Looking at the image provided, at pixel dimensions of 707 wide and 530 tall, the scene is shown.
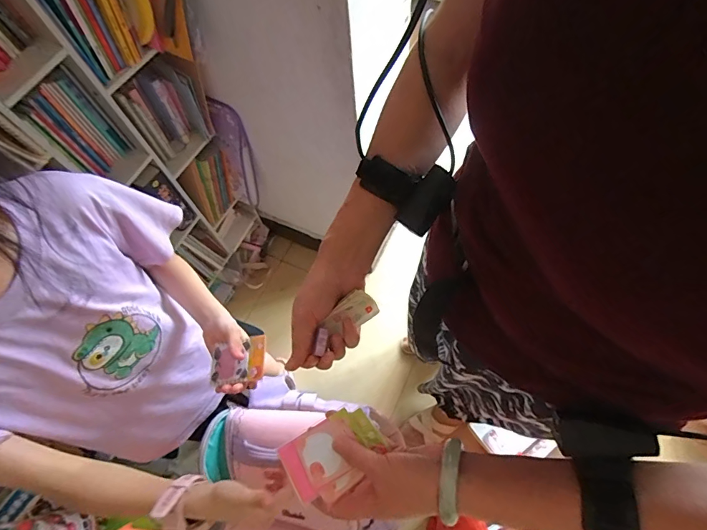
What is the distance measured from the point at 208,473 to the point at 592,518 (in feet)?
1.92

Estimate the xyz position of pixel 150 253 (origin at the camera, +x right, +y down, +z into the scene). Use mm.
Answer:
(-275, -15, 550)

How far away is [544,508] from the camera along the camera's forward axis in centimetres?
31.9

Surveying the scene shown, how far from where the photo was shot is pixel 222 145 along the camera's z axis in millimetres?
1095

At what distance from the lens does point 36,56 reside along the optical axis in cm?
64.3

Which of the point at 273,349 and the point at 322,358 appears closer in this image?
the point at 322,358

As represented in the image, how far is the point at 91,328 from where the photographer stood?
0.48 metres

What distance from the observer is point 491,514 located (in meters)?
0.32

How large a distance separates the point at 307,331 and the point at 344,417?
9.6 centimetres

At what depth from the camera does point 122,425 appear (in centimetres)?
57.7

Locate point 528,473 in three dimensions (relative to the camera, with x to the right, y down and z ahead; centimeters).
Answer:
(14.6, 17.5, 34.1)

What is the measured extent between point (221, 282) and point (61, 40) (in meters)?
0.91

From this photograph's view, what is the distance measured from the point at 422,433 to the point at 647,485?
0.96m

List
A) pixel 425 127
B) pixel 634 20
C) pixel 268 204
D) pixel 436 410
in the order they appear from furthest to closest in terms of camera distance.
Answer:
pixel 268 204
pixel 436 410
pixel 425 127
pixel 634 20

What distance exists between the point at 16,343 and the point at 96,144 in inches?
21.77

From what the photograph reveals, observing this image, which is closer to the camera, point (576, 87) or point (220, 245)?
point (576, 87)

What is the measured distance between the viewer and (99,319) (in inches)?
18.85

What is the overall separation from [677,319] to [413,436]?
1.10 m

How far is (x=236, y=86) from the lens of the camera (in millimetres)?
922

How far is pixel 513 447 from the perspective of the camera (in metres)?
1.18

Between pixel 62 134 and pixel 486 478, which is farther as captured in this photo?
pixel 62 134

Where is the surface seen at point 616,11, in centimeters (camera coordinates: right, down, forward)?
(15.1, -14.6, 23.5)

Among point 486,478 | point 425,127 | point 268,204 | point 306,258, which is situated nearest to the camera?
point 486,478
